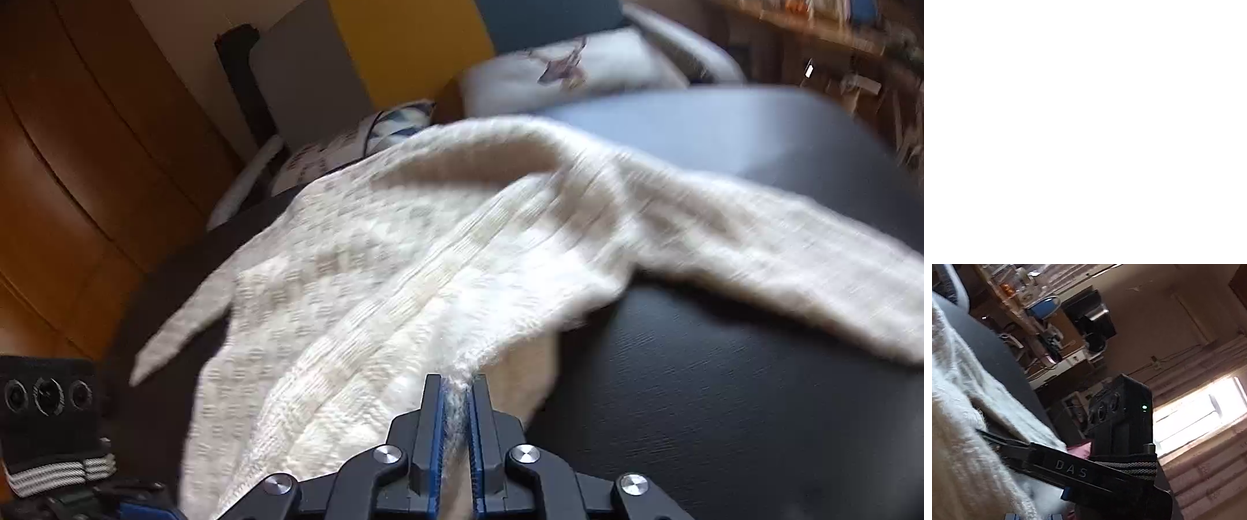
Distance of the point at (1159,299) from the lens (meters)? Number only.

3.12

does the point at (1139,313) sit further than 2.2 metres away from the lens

Yep.

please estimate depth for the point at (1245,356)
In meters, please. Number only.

3.01

